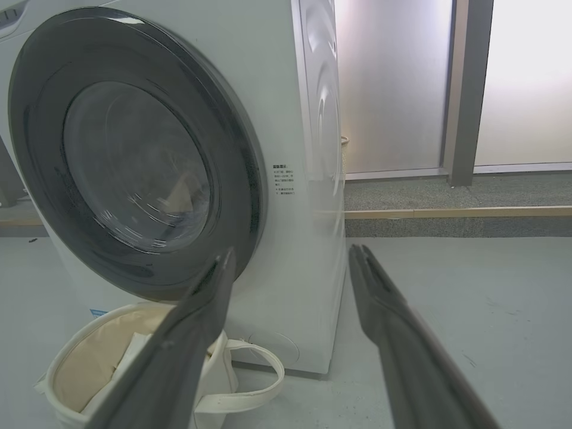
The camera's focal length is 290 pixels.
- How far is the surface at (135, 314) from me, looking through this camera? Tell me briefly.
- Somewhere near 62.6 cm.
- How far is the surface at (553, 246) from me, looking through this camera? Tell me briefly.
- Somewhere near 94.5 cm.
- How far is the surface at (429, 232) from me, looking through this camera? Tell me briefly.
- Somewhere near 111.3 cm.
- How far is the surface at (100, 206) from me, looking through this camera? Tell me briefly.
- Somewhere near 58.8 cm.
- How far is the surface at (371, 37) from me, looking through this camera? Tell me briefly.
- Somewhere near 116.5 cm.
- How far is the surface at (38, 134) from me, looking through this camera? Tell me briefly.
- Somewhere near 50.9 cm.
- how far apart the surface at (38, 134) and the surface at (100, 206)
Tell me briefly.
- Just about 16.2 cm.
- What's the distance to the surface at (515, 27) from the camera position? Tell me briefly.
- Roughly 103.4 cm.
